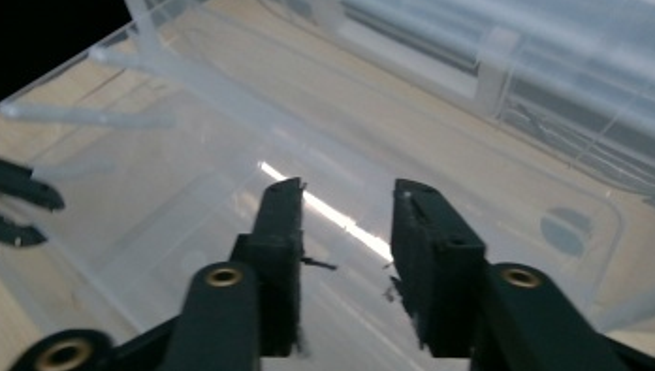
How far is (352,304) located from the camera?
33.2 cm

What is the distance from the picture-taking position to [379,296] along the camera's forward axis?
1.102 ft

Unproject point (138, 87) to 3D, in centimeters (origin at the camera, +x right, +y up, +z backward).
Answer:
(-22.2, 11.5, -47.1)

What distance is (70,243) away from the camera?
13.91 inches

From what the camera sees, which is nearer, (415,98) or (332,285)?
(332,285)

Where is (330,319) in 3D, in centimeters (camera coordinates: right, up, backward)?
(0.2, -10.6, -32.4)

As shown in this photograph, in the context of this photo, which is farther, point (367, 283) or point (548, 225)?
point (548, 225)

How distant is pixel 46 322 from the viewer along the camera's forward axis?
313mm

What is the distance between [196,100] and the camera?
1.508 feet

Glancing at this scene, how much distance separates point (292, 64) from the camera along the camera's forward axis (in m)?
0.498

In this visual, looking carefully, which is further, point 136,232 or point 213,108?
point 213,108

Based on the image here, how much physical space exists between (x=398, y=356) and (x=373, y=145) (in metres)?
0.208

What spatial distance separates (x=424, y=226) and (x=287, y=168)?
13.11 inches

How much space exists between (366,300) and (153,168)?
24.4 cm

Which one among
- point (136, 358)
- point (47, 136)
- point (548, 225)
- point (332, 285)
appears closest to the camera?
point (136, 358)

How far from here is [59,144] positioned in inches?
16.45

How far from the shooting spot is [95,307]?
1.056ft

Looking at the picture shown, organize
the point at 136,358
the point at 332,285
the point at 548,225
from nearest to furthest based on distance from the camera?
the point at 136,358 < the point at 332,285 < the point at 548,225

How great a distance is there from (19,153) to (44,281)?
16.0cm

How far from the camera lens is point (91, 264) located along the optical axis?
1.125 ft

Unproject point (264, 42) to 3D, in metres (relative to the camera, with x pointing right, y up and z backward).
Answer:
(-0.081, 0.182, -0.519)

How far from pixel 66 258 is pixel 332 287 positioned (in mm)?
231

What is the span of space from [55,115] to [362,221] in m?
0.334
